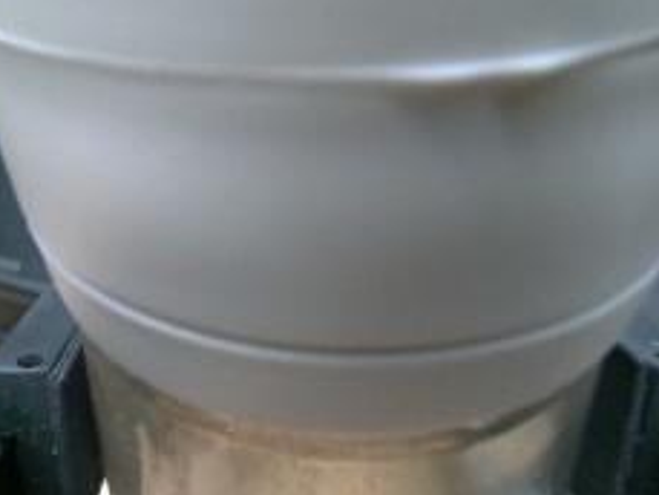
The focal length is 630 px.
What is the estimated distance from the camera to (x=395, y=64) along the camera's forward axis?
38 mm

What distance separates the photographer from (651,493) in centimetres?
8.0

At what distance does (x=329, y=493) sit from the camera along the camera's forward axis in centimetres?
6.1

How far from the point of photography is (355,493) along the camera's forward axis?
61 mm

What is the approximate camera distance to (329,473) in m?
0.06
